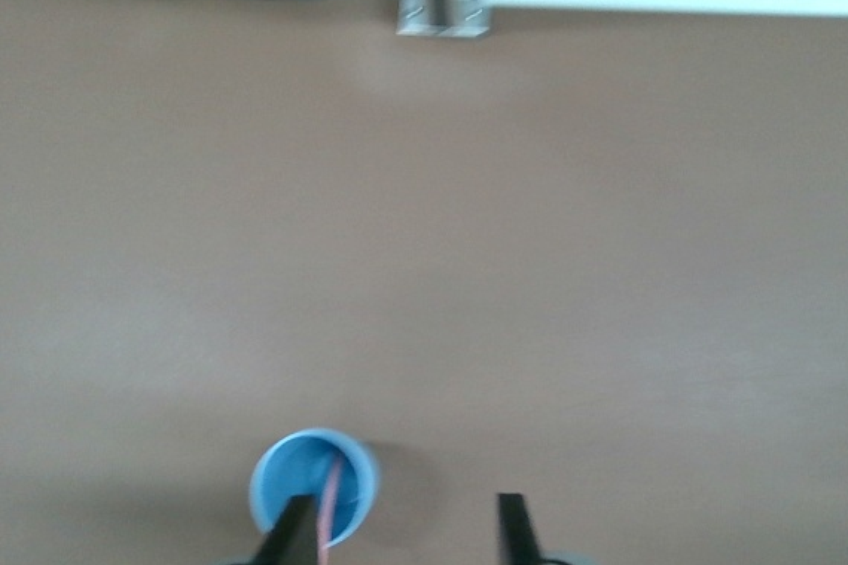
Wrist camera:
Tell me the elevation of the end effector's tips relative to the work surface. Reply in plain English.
The drop is 0.32m.
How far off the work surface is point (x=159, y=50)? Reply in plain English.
Its height is 0.00m.
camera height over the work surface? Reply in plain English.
It's 0.49m up.
